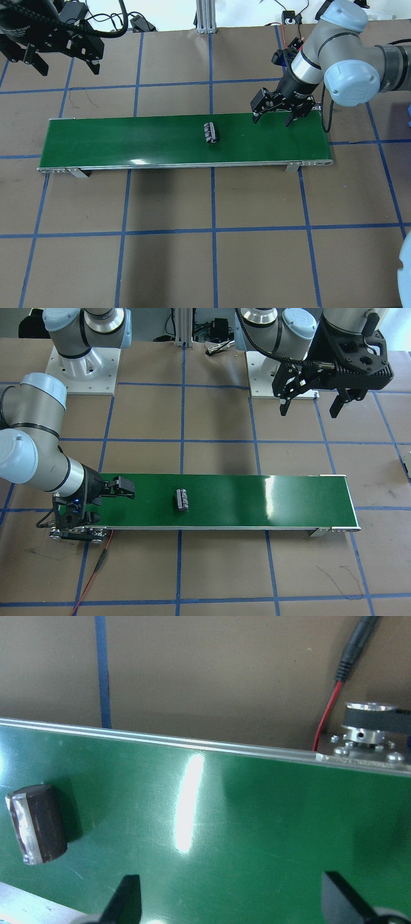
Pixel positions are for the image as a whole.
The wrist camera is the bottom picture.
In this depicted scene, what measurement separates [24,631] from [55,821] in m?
0.19

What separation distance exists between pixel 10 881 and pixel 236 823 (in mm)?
230

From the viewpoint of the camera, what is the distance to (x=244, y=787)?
0.549 feet

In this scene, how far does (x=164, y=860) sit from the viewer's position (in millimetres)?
200

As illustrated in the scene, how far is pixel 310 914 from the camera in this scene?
0.570 feet

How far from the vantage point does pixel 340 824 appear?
0.15 m

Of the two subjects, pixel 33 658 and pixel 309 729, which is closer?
pixel 309 729

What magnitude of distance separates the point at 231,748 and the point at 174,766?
0.04m

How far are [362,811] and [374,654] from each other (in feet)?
0.35

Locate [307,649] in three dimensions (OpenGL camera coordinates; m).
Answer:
(0.067, 0.080, -0.201)

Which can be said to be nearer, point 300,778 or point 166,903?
point 300,778

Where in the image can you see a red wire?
[327, 712]

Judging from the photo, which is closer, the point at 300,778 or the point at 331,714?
the point at 300,778

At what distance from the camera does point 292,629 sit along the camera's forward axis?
20.1cm

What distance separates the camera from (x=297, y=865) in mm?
168

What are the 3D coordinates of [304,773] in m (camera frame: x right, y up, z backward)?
(0.049, -0.003, -0.154)

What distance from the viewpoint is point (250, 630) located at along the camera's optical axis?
210 mm

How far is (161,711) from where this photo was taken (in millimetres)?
250
